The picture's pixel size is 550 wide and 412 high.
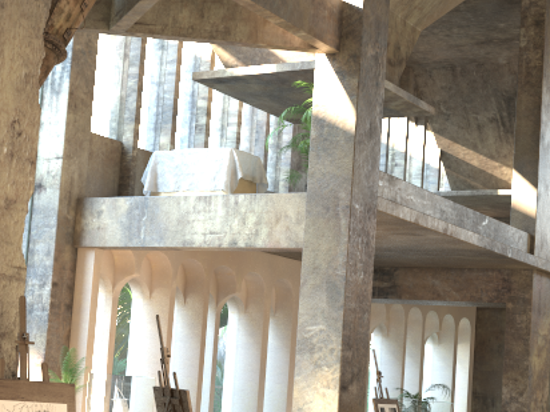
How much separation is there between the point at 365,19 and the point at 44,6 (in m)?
6.65

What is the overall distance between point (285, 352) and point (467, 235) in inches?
212

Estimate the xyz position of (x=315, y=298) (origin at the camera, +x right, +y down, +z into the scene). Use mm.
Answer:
(480, 1111, 14198)

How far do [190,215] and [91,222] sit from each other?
171 cm

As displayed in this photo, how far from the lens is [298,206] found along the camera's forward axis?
15.0m

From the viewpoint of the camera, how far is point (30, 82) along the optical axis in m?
8.40

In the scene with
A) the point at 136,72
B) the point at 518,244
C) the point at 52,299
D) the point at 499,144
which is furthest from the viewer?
the point at 499,144

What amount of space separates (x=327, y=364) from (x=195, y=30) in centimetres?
434

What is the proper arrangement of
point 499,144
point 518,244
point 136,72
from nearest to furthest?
point 136,72 → point 518,244 → point 499,144

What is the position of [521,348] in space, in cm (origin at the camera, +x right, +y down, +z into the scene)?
(415, 244, 2036)

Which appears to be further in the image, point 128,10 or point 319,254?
point 319,254

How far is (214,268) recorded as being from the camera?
19368 mm

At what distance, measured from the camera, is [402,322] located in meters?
25.9

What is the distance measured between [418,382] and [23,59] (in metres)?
19.5

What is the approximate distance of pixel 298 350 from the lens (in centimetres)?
1420

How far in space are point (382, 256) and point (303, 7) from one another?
7.26 meters

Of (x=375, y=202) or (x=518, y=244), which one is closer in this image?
(x=375, y=202)

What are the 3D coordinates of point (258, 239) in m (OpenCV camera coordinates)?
(-0.22, 0.43, 15.20)

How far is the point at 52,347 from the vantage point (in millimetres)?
16300

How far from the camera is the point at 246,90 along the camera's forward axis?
1870 centimetres

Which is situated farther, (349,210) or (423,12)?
(423,12)

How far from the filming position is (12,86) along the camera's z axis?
27.0 ft

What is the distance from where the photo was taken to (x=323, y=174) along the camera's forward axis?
47.3ft
